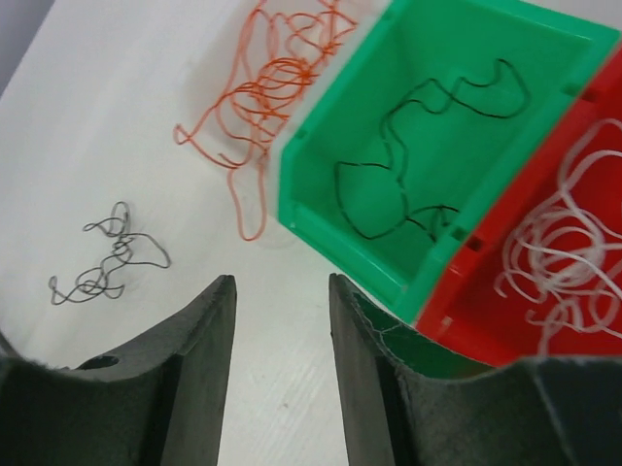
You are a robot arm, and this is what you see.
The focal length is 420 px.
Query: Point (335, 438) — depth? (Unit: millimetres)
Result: Roughly 290 millimetres.
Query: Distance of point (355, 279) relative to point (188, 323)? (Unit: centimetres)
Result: Roughly 18.8 centimetres.
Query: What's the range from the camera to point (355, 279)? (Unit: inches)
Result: Roughly 10.8 inches.
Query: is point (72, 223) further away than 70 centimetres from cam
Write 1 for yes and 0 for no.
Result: 0
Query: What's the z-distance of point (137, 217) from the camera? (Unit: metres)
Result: Roughly 0.402 metres.
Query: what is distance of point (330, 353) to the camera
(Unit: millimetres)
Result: Roughly 304 millimetres.
